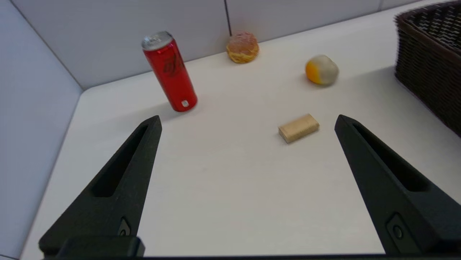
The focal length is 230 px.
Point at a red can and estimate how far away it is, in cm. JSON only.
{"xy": [160, 50], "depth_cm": 37.3}
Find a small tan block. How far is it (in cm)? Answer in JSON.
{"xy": [298, 128], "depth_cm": 38.7}
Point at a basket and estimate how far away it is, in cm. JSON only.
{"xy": [428, 68], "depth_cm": 35.4}
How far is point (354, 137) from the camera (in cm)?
10.4
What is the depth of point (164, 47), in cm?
37.3
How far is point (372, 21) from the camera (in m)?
0.598
